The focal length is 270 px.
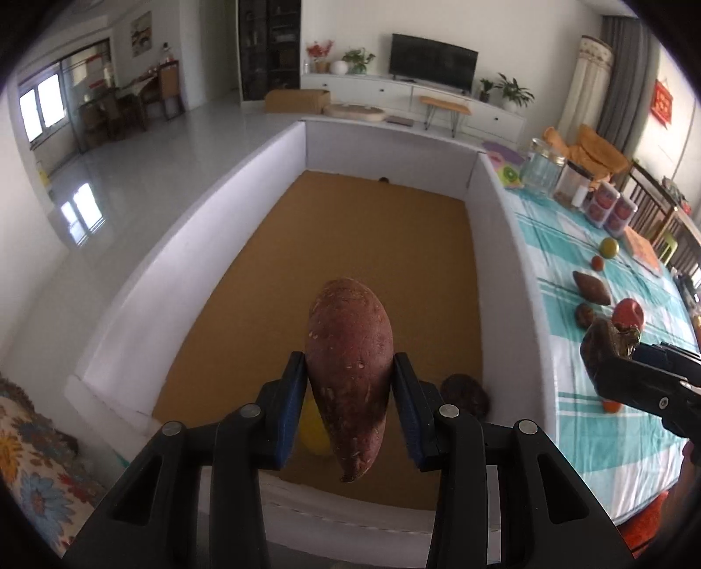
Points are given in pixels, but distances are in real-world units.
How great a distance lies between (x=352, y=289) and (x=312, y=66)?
317.2 cm

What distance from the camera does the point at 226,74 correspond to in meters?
2.930

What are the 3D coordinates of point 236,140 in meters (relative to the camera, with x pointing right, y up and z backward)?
(-0.909, 1.226, -1.848)

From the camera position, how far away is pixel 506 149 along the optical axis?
210.9 cm

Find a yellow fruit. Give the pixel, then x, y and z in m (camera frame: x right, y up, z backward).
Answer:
[312,422], at (-0.023, -0.087, -0.162)

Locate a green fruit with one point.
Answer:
[609,247]

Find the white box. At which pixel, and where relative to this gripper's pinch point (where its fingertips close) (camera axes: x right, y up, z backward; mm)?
(495, 245), offset (160, 82, -128)

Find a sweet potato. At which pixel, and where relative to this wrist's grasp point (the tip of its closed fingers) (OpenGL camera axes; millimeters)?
[349, 370], offset (1, 6, 35)

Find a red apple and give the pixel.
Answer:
[628,311]

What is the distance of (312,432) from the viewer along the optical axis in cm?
15.8

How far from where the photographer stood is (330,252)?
314 millimetres

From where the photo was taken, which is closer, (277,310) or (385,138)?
(277,310)

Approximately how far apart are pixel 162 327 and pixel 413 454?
0.218 meters

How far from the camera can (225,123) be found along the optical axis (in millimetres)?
2190

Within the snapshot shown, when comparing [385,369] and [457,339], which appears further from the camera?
[457,339]

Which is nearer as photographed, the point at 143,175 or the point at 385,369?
the point at 385,369

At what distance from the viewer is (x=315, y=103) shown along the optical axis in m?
2.135

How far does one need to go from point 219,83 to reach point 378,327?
4739 millimetres

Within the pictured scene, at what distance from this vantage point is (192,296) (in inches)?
9.15

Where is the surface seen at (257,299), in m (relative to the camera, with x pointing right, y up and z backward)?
(-0.091, -0.010, -0.266)

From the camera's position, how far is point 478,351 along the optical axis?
244mm

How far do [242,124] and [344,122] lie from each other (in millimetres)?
2409
